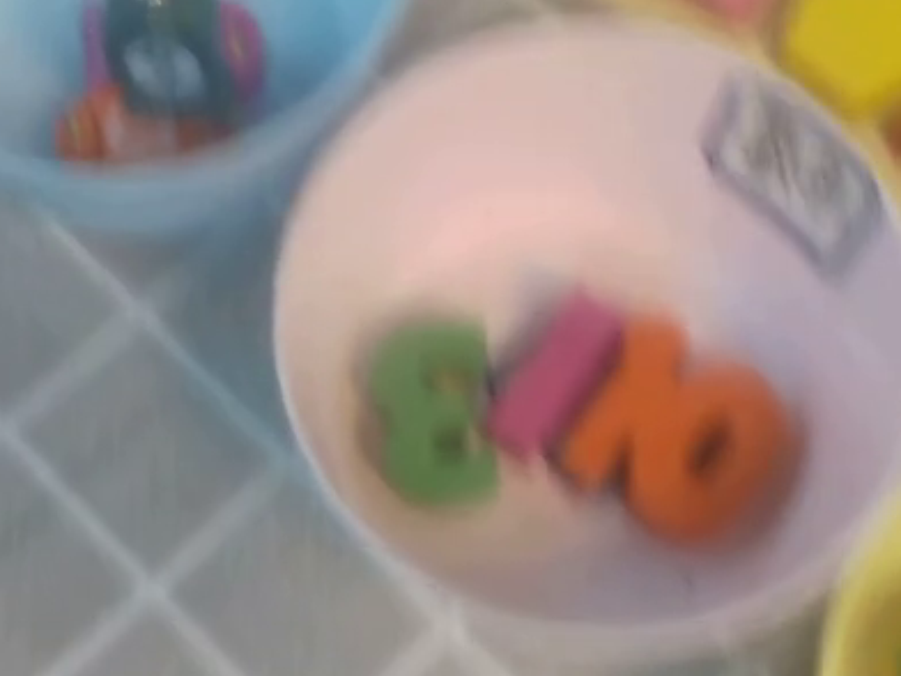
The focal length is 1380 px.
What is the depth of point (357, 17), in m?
0.306
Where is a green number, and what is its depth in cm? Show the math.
Pixel: (428, 373)
Endpoints: (383, 419), (477, 410)
Size in the image = sqrt((477 - 383)^2 + (419 - 410)^2) = 94 px
Physical size: about 2.0 cm
Depth = focal length * physical size / size in the image = 1380 * 2.0 / 94 = 29.4 cm
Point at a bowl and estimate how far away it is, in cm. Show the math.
Pixel: (545, 159)
Endpoints: (423, 578), (790, 82)
Size in the image = sqrt((790 - 423)^2 + (578 - 82)^2) = 617 px
Physical size: about 12.1 cm
Depth = focal length * physical size / size in the image = 1380 * 12.1 / 617 = 27.1 cm
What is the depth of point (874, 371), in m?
0.266
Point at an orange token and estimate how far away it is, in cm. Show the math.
Pixel: (699, 440)
Endpoints: (601, 390), (767, 488)
Size in the image = sqrt((767 - 601)^2 + (488 - 390)^2) = 193 px
Physical size: about 3.9 cm
Depth = focal length * physical size / size in the image = 1380 * 3.9 / 193 = 27.9 cm
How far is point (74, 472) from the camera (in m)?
0.297
